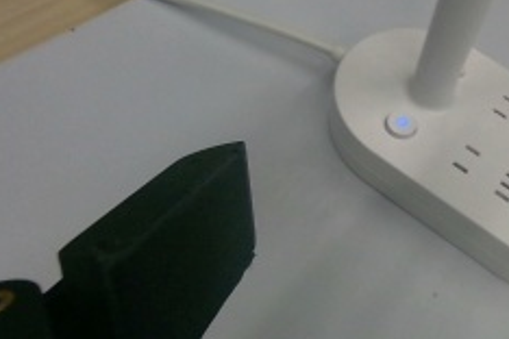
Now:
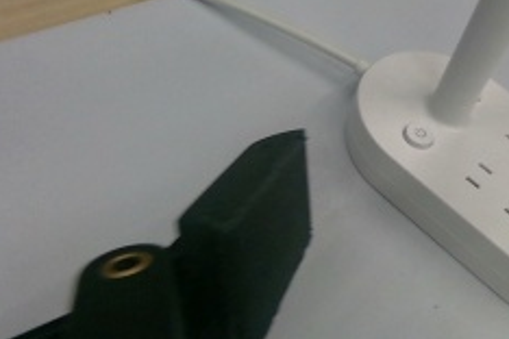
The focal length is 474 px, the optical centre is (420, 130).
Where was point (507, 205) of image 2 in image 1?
[498, 186]
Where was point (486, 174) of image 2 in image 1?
[474, 157]
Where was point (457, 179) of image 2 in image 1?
[444, 166]
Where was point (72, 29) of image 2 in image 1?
[37, 53]
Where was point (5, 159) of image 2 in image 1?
out of view
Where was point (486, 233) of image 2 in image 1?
[476, 220]
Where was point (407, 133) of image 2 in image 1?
[389, 124]
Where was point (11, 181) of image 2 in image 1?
[0, 224]
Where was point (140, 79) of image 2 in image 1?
[113, 98]
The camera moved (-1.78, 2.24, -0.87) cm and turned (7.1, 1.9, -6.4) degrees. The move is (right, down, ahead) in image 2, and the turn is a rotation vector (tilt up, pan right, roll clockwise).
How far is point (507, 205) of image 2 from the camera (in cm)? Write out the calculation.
Match in image 1: (498, 186)
Lens distortion: small
Corrected for the turn = (498, 186) rotated by (-7.1, -1.9, 6.4) degrees = (473, 254)
Shift in y = 254 - 205 = 49 px
Pixels from centre = 254 - 130 = 124 px
Depth = (focal length × move down - pixels from centre × move ahead) / shift = (474 × 2.24 - 124 × (-0.87)) / 49 = (1061.76 - (-107.88)) / 49 = 1169.64 / 49 = 23.9 cm
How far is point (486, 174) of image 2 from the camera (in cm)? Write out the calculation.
Match in image 1: (474, 157)
Lens distortion: small
Corrected for the turn = (474, 157) rotated by (-7.1, -1.9, 6.4) degrees = (452, 221)
Shift in y = 221 - 174 = 47 px
Pixels from centre = 221 - 130 = 91 px
Depth = (focal length × move down - pixels from centre × move ahead) / shift = (474 × 2.24 - 91 × (-0.87)) / 47 = (1061.76 - (-79.17)) / 47 = 1140.93 / 47 = 24.3 cm
